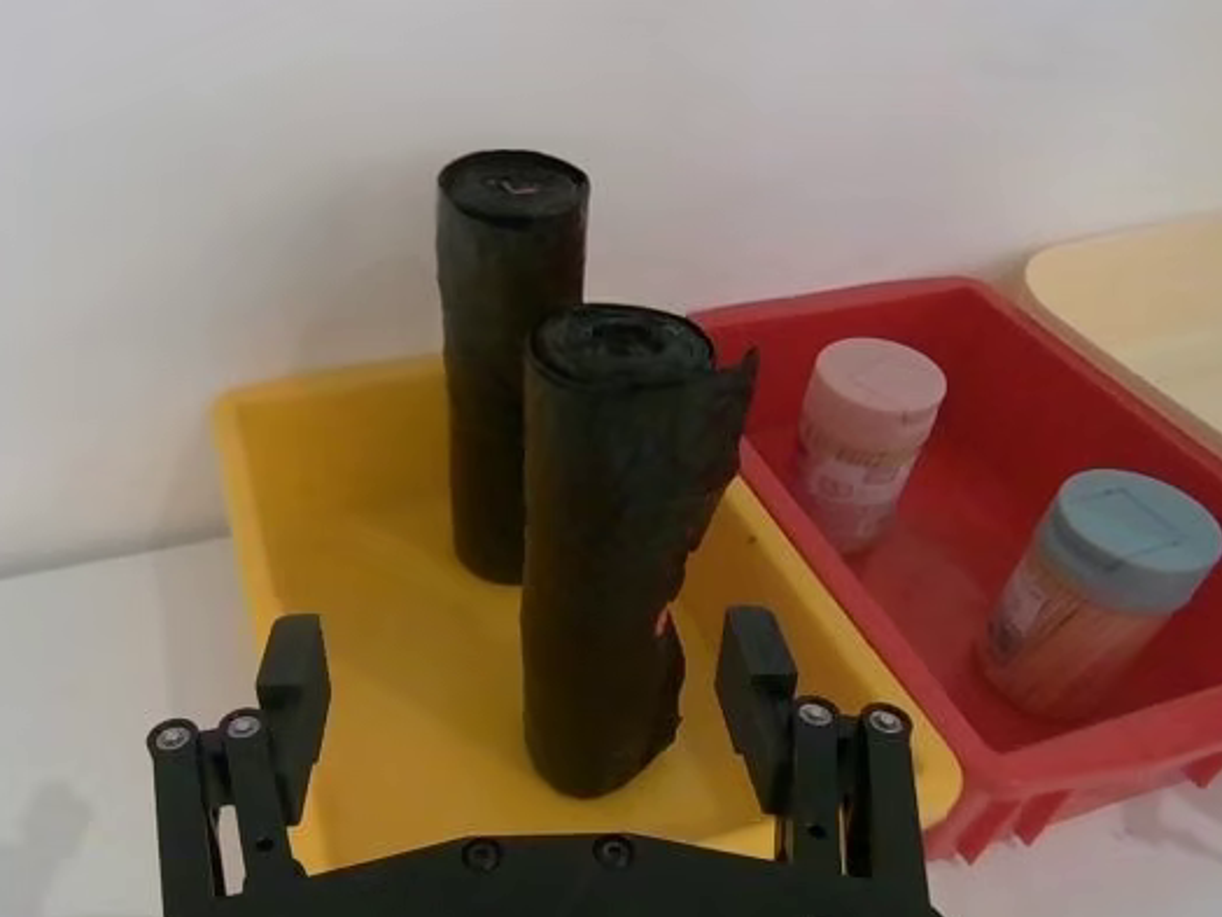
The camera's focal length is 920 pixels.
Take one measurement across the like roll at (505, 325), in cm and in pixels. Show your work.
Actual size ≈ 16.0 cm
Opposite edges: (490, 579), (516, 150)
Size in the image = √((516 − 490)² + (579 − 150)²) = 430 px
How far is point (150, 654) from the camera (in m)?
0.35
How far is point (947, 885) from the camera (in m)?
0.30
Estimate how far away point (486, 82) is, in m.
0.31
